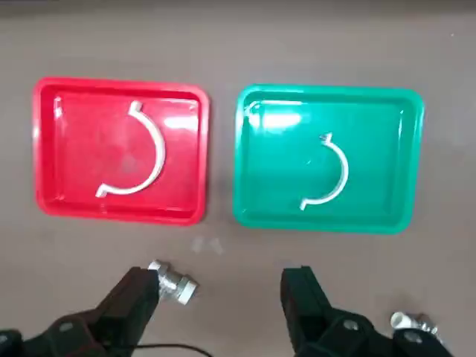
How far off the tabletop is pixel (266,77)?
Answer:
0 mm
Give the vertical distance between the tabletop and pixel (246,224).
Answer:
24 mm
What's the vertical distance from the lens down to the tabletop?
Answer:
556 mm
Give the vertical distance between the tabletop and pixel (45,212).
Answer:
18 mm
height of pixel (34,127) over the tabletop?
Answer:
17 mm
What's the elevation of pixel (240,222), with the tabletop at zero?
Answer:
24 mm
